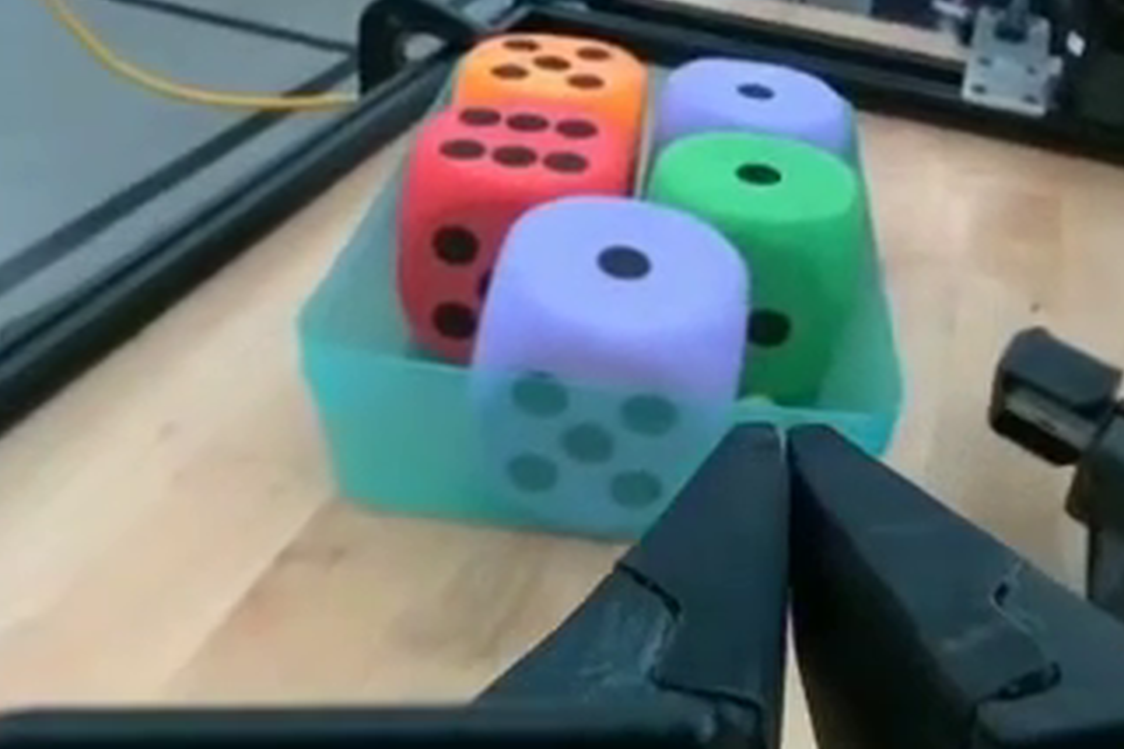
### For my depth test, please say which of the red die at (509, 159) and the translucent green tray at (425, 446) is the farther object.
red die

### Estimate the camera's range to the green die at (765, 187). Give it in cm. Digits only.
40.6

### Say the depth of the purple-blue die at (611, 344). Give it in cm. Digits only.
32.0

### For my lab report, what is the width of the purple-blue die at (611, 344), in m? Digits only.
0.076

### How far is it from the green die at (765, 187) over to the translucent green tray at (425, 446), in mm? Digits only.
149

